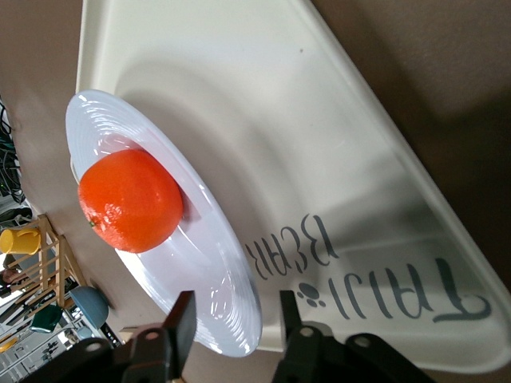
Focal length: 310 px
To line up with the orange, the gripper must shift left.
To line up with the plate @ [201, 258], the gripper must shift left.
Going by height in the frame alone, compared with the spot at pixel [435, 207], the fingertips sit lower.
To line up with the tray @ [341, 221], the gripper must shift right.
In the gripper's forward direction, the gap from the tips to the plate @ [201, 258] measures 4.1 inches.
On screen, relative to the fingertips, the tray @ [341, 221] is higher.
